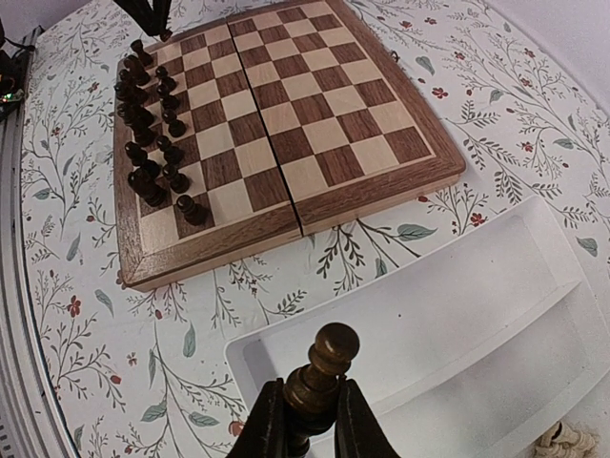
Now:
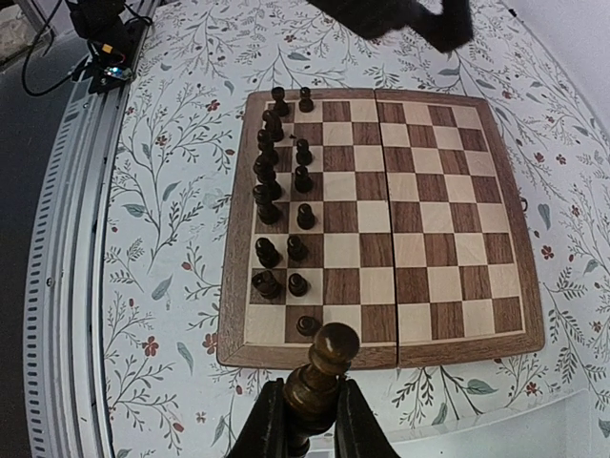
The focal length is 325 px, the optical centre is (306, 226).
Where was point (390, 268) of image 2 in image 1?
[264, 138]
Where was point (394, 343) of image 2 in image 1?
[287, 201]
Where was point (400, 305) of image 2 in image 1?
[283, 165]
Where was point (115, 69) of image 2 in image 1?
[9, 95]
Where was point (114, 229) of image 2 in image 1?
[29, 218]
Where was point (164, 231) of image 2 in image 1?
[68, 199]
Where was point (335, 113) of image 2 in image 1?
[191, 45]
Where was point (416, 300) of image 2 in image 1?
[298, 156]
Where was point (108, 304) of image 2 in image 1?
[34, 285]
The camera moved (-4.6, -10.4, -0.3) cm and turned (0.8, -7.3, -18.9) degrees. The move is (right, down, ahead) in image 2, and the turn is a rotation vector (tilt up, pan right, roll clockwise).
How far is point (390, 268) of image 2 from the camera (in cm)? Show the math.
In image 1: (264, 138)
Lens distortion: small
With the camera's turn undone = (264, 138) rotated by (-0.8, 7.3, 18.9) degrees = (335, 141)
Shift in y = 141 - 268 = -127 px
Pixels from centre = 141 - 226 = -85 px
Depth = (focal length * move down - pixels from centre * move ahead) / shift = (325 * (-10.4) - (-85) * (-0.3)) / (-127) = (-3380 - 25.5) / (-127) = -3405.5 / (-127) = 26.8 cm
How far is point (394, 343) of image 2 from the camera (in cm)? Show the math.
In image 1: (287, 201)
Lens distortion: too large to triangulate
Depth ≈ 23.7 cm
